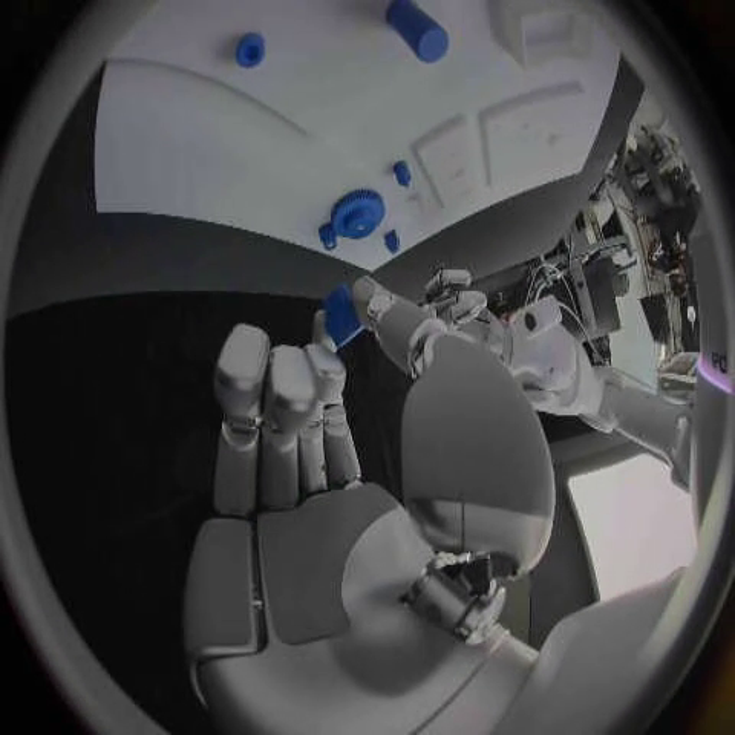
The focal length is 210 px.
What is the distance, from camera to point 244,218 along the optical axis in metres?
0.163

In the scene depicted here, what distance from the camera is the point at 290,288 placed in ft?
1.175

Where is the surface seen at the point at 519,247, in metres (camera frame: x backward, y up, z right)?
(-0.407, 0.244, 0.404)

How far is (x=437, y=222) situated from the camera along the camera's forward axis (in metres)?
0.268

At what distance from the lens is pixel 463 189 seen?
194mm

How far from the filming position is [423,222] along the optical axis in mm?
263

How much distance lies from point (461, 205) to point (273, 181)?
0.772 feet

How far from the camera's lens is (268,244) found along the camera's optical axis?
226 mm

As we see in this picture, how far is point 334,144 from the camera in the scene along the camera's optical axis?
0.414ft

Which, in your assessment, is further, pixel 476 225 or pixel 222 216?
pixel 476 225

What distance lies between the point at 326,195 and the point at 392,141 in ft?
0.249

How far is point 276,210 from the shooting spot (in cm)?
17.3

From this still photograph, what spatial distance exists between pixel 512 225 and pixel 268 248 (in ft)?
1.405

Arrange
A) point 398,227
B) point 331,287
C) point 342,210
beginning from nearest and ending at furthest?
point 342,210 < point 398,227 < point 331,287

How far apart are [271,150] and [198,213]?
8.4cm

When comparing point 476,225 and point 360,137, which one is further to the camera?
point 476,225

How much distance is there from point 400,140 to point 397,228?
13.3 centimetres

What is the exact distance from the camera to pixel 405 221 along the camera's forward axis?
0.253m

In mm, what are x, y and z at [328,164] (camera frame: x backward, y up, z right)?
(-144, 138, -29)

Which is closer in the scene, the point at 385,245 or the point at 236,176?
the point at 236,176

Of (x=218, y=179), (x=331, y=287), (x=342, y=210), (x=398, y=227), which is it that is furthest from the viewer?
(x=331, y=287)

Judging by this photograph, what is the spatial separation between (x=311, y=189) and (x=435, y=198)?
151 mm

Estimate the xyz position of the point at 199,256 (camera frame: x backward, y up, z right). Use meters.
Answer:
(-0.186, 0.104, -0.192)
